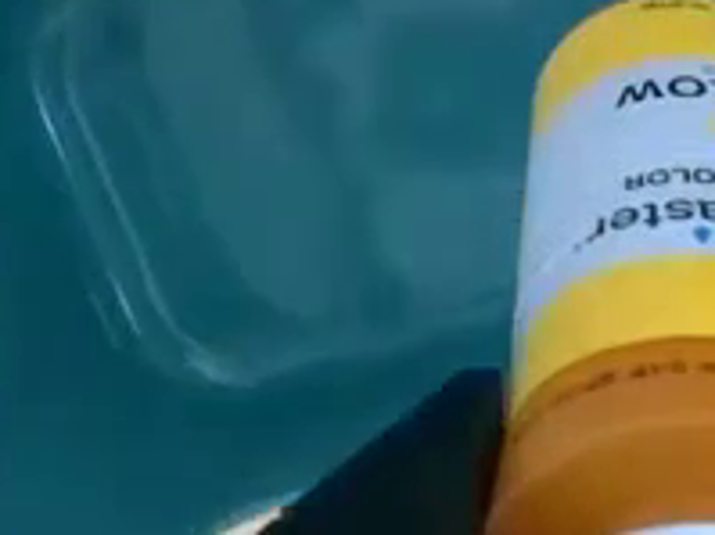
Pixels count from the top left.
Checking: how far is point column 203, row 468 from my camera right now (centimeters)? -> 21.0 centimeters.
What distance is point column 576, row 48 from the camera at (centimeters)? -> 13.3 centimeters.
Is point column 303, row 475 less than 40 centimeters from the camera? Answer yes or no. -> Yes.
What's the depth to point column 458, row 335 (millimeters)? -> 211 millimeters.
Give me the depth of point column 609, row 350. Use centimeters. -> 8.7 centimeters.
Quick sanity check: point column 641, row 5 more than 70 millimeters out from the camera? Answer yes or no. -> Yes.
